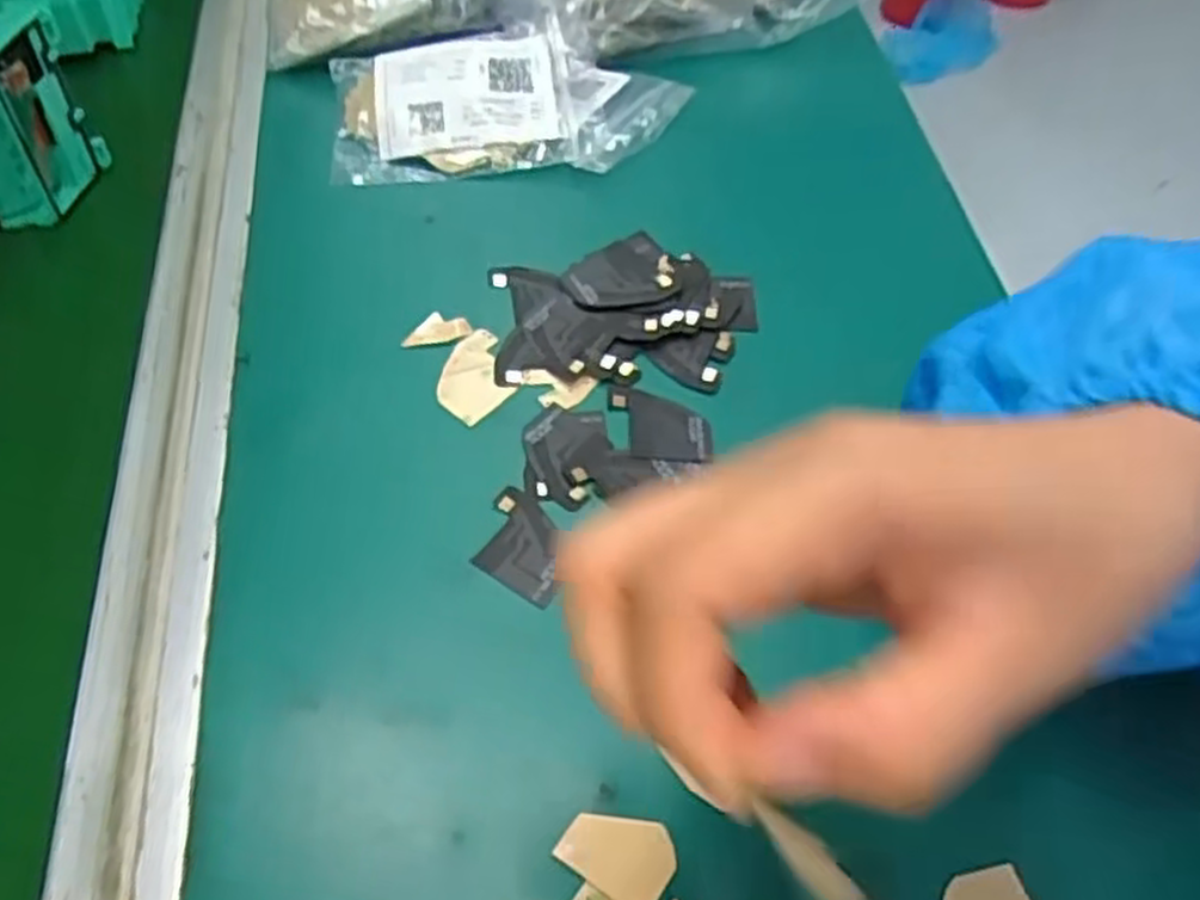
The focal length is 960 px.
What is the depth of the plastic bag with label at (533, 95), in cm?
43.0
